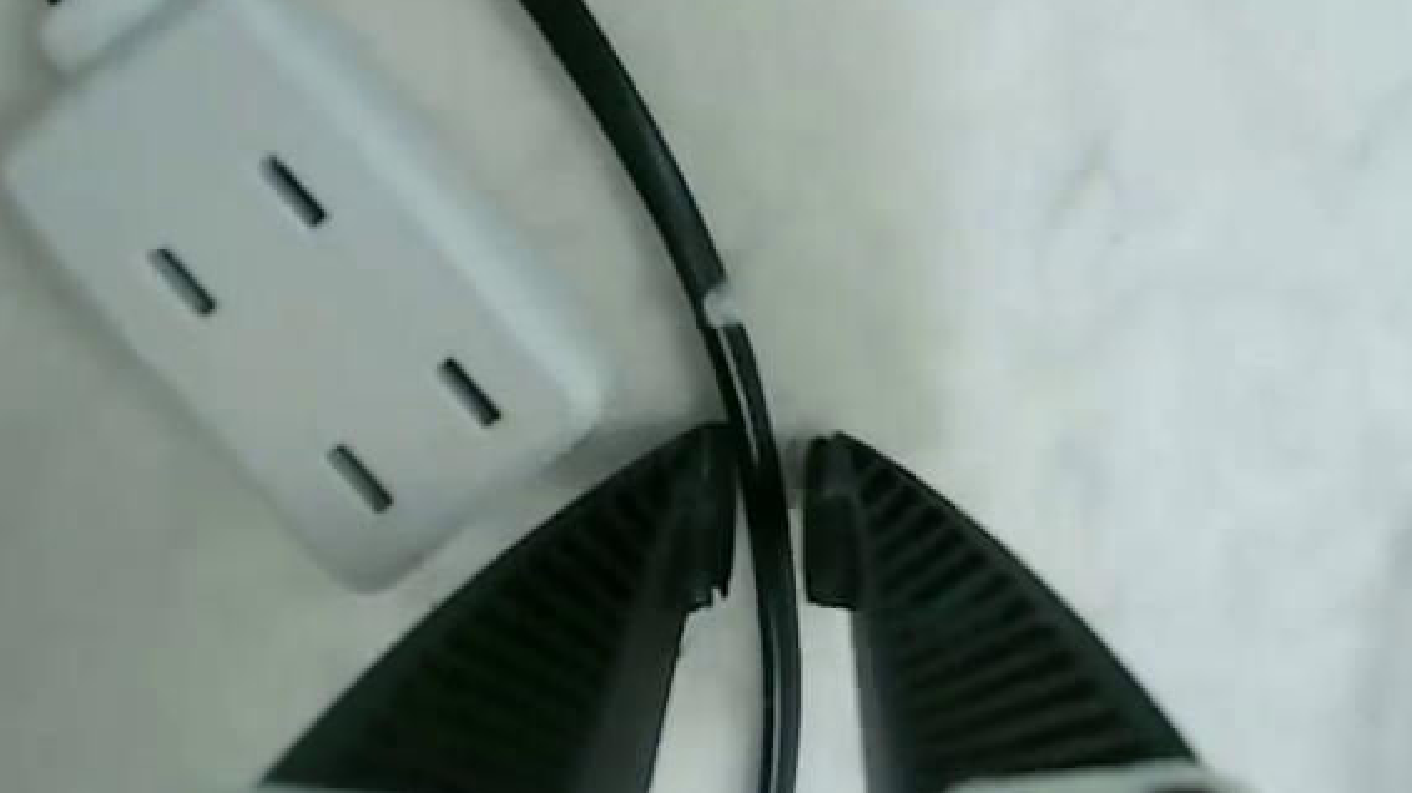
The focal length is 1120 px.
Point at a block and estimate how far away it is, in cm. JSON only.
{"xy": [300, 293], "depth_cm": 12.1}
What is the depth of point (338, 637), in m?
0.135
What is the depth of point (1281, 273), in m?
0.134
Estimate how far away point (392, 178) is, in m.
0.119
